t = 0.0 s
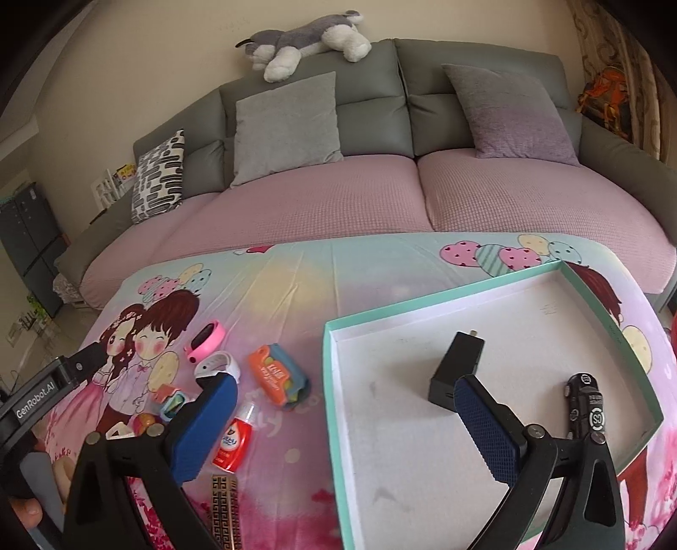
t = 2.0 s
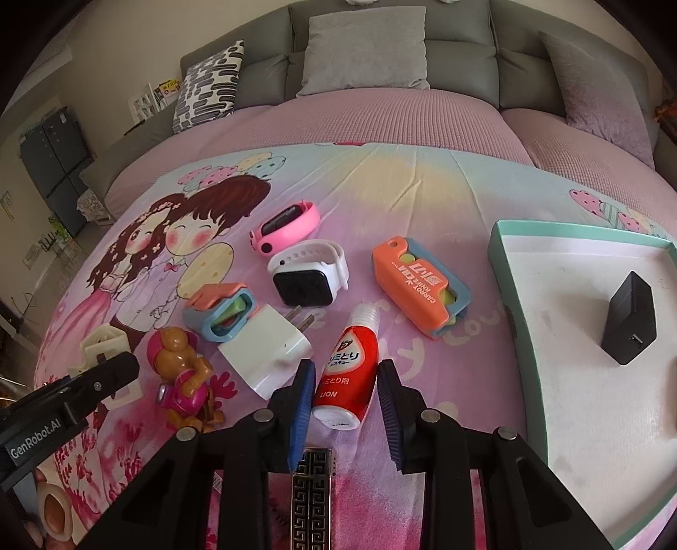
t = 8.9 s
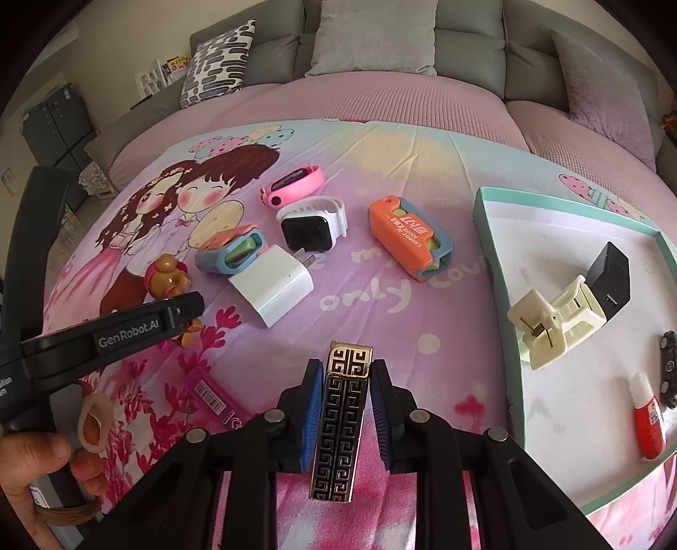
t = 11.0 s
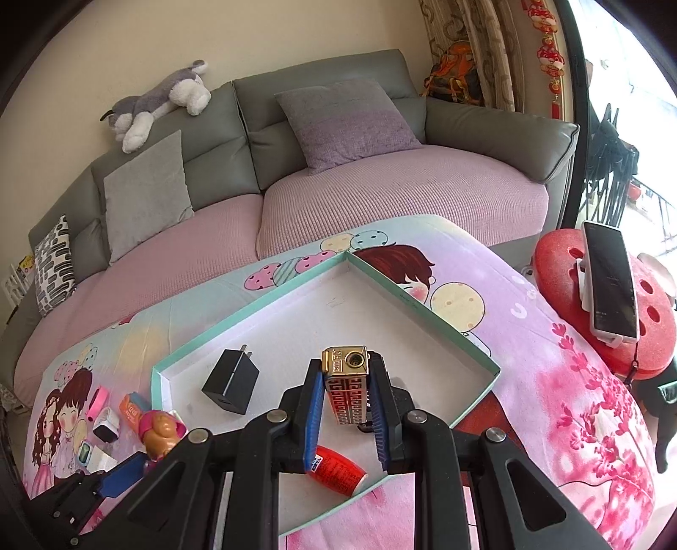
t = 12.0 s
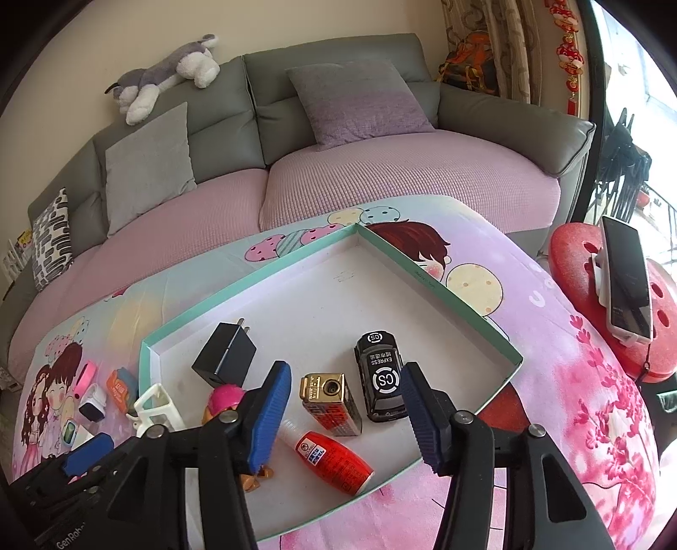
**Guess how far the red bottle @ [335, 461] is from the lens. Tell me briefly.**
Roughly 14.0 cm from the viewpoint.

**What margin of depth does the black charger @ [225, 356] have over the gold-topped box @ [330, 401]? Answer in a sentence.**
The black charger @ [225, 356] is farther by 7.5 cm.

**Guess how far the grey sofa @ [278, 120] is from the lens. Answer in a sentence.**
I'd say 74.4 cm.

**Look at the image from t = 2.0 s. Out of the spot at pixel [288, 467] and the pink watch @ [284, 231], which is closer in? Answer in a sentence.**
The nearer one is the spot at pixel [288, 467].

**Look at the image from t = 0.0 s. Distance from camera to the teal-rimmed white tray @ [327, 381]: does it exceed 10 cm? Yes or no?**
Yes

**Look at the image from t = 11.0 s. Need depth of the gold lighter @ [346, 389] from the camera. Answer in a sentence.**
It's about 11.8 cm away.

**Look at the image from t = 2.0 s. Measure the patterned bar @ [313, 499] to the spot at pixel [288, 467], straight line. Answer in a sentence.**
It's about 5.8 cm.

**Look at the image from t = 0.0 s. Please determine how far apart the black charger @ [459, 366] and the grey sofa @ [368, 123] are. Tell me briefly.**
Roughly 87.9 cm.

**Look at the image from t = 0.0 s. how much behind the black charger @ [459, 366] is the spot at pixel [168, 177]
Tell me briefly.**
Roughly 68.6 cm farther from the camera.

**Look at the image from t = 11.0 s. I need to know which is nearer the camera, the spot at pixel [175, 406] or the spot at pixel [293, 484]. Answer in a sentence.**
It's the spot at pixel [293, 484].

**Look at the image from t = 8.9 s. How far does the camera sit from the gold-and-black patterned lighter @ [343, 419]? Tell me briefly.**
About 11.1 cm.

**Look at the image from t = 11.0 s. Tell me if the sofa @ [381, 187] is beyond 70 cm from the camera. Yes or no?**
No

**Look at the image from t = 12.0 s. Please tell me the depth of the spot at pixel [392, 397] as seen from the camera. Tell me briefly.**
15.6 cm or so.

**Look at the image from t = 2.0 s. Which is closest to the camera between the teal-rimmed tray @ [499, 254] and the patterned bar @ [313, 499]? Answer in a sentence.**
It's the patterned bar.

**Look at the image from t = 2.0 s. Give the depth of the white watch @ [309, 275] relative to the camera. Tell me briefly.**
15.8 cm or so.

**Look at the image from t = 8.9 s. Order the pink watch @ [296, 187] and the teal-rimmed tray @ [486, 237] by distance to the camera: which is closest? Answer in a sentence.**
The teal-rimmed tray is closer to the camera.

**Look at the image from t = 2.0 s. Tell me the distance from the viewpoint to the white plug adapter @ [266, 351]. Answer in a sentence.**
Its depth is about 13.5 cm.

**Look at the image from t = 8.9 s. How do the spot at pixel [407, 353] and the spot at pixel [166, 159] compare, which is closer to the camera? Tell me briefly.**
The spot at pixel [407, 353], I think.

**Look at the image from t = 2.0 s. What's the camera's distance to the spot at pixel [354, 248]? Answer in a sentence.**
That's 19.9 cm.

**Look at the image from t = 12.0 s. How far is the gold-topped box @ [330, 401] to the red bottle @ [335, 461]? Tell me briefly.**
Estimated: 6.2 cm.

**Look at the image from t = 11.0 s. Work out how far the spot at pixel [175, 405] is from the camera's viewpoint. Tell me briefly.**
23.8 cm or so.

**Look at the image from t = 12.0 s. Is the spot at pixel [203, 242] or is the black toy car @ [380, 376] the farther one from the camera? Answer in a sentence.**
It's the spot at pixel [203, 242].

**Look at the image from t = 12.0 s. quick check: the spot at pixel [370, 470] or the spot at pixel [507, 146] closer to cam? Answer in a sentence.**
The spot at pixel [370, 470] is nearer.

